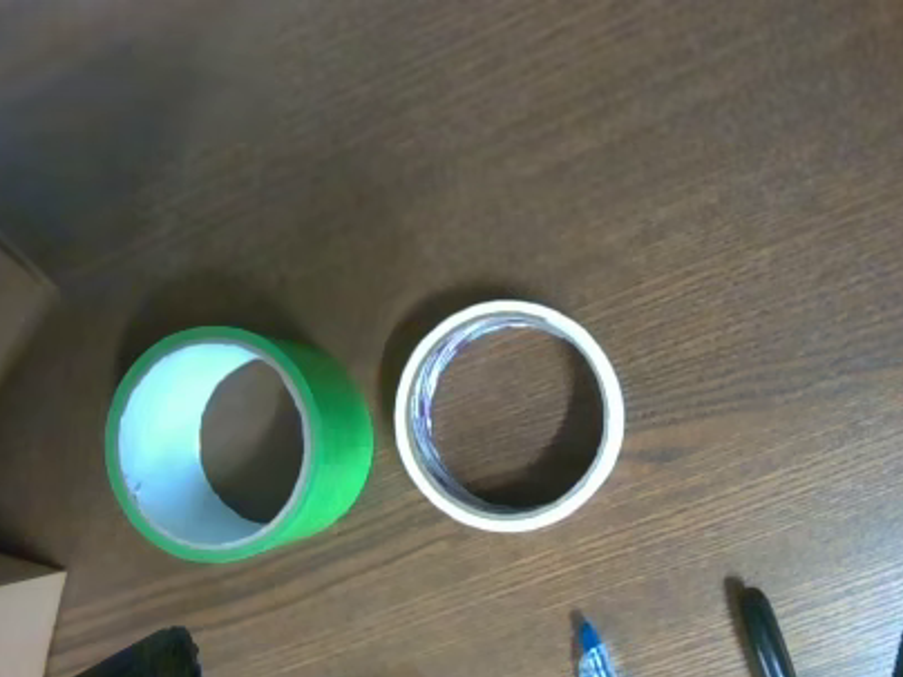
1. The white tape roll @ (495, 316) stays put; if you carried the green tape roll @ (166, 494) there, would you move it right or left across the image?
right
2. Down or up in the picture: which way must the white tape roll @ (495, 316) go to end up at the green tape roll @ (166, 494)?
down
